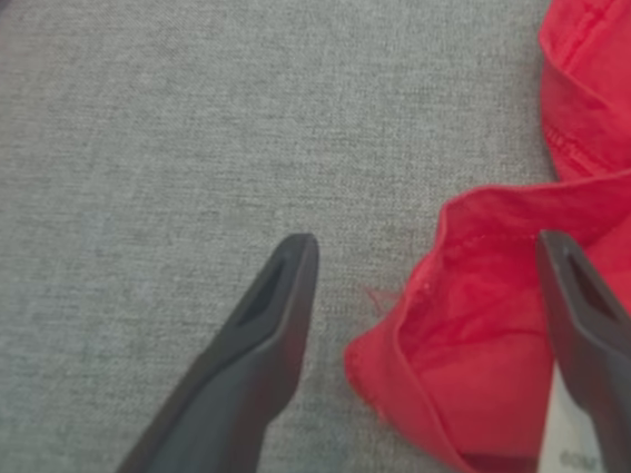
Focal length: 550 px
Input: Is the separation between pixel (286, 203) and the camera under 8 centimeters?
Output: No
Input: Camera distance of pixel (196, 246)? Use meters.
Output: 0.145 meters
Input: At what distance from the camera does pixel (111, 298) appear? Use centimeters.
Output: 14.3 centimeters
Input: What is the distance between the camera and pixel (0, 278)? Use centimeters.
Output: 15.0 centimeters
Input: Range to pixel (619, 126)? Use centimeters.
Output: 11.8 centimeters
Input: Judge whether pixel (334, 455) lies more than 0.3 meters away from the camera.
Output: No
